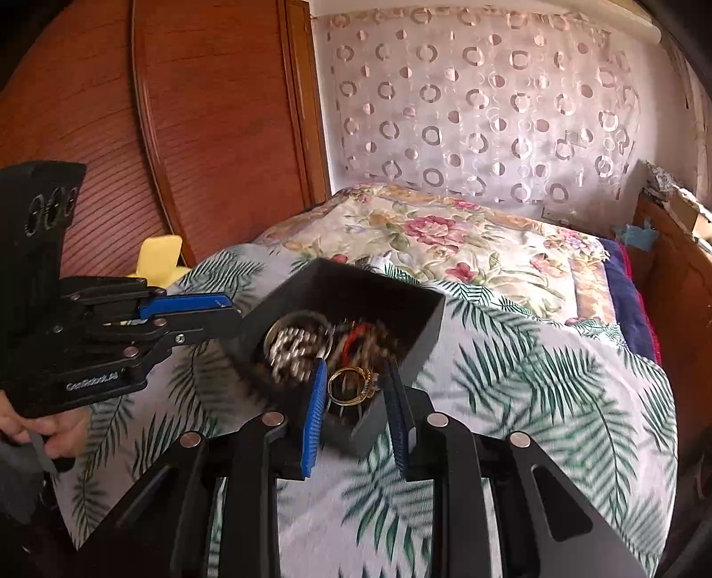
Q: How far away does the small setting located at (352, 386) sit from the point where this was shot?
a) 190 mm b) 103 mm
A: a) 190 mm
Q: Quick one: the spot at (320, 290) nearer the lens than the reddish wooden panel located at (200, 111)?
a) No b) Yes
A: b) Yes
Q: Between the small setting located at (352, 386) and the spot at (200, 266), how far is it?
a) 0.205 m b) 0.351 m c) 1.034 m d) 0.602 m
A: b) 0.351 m
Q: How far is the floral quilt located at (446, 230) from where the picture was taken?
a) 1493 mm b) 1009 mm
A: b) 1009 mm
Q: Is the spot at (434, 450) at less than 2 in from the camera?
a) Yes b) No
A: b) No
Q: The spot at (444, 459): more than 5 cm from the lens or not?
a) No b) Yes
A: b) Yes
